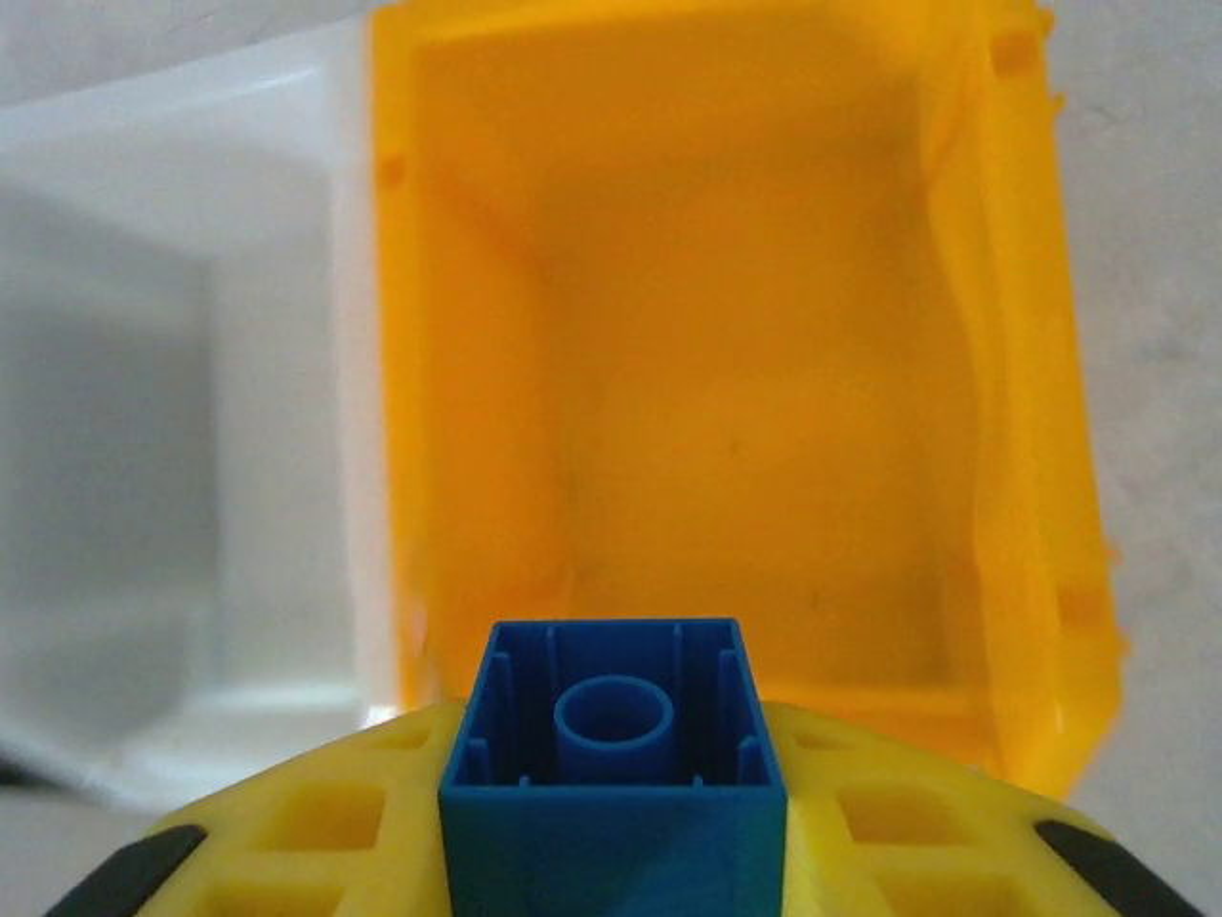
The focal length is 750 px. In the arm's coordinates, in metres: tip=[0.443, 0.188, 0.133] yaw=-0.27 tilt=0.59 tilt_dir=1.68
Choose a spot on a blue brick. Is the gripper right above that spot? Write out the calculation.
Blue brick: pixel (611, 761)
Going straight down, the gripper lands at: (713, 626)
Error right in the image: about 0.004 m
Error up in the image: about 0.004 m
Image right, in the arm's axes = (cos(yaw), sin(yaw)) = (cos(-0.27), sin(-0.27)) = (0.964, -0.267)
Image up, in the arm's axes = (-sin(yaw), cos(yaw)) = (0.267, 0.964)
Move = error right * image right + error up * image up = 0.004 * (0.964, -0.267) + 0.004 * (0.267, 0.964) = (0.005, 0.003) m
New position = tip + move = (0.443, 0.188) + (0.005, 0.003) = (0.448, 0.191) m
Length of the move = sqrt(0.005^2 + 0.003^2) = 0.006 m
Lined up (within 0.02 m)? 0.006 < 0.02, so yes
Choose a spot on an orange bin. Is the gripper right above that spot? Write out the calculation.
Orange bin: pixel (1022, 383)
Going straight down, the gripper lands at: (713, 626)
Error right in the image: about 0.059 m
Error up in the image: about 0.050 m
Image right, in the arm's axes = (cos(yaw), sin(yaw)) = (cos(-0.27), sin(-0.27)) = (0.964, -0.267)
Image up, in the arm's axes = (-sin(yaw), cos(yaw)) = (0.267, 0.964)
Move = error right * image right + error up * image up = 0.059 * (0.964, -0.267) + 0.050 * (0.267, 0.964) = (0.070, 0.032) m
New position = tip + move = (0.443, 0.188) + (0.070, 0.032) = (0.513, 0.220) m
Length of the move = sqrt(0.070^2 + 0.032^2) = 0.077 m
Lined up (within 0.02 m)? 0.077 >= 0.02, so no
